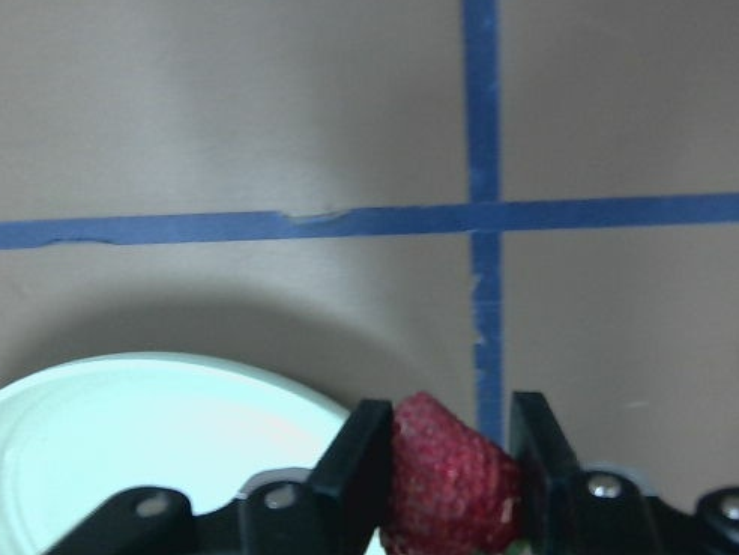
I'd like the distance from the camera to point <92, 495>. As far as I can tell, point <92, 495> is 10.8in from the camera.
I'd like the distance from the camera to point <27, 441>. As far as I can tell, point <27, 441> is 10.1in from the camera.
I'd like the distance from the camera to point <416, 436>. As far as I can tell, point <416, 436> is 5.4in from the camera.
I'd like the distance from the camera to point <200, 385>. As far as I can tell, point <200, 385> is 9.1in from the camera.
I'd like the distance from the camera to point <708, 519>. As far as I can tell, point <708, 519> is 4.1in from the camera.
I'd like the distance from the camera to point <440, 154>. As far as I can tell, point <440, 154> is 8.0in from the camera.
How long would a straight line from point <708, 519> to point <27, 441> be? In the real scene, point <708, 519> and point <27, 441> are separated by 9.1in, point to point.
